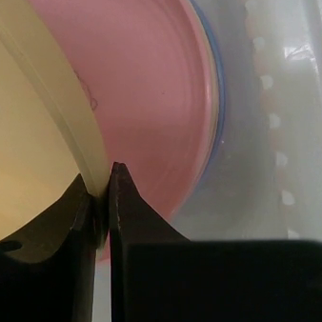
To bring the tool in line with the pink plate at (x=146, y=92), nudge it right.
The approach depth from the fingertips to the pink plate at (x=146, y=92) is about 76 millimeters.
